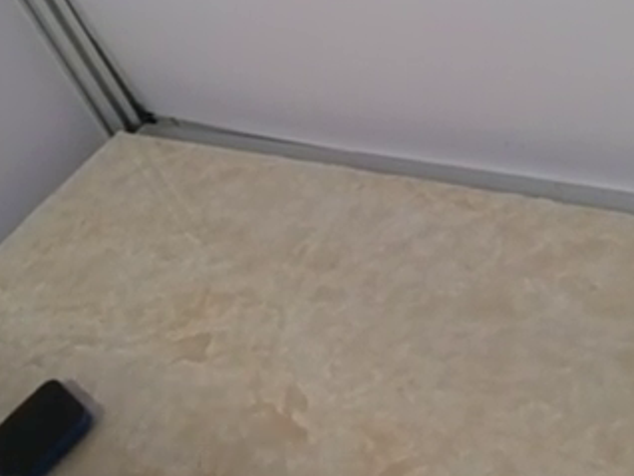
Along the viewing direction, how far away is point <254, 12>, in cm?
It's roughly 78.3 centimeters from the lens.

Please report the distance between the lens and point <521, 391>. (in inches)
21.3 inches, roughly.

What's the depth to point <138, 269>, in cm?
Close to 80.0 centimeters.

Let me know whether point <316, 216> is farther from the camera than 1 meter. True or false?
false

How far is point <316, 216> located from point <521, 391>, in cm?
They're about 25.8 centimeters apart.

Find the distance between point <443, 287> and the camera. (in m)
0.633 meters, roughly.

